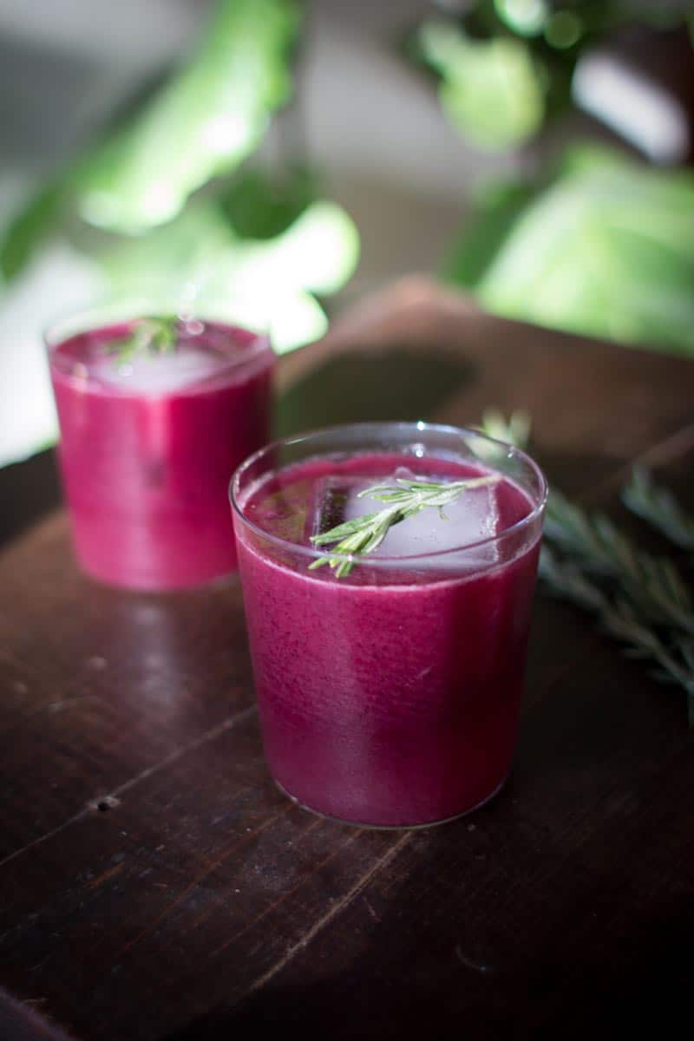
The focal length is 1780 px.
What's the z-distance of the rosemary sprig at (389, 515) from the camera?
around 46.4 centimetres
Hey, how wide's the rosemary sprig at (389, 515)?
around 1.1 centimetres
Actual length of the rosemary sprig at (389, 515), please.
around 5.4 centimetres
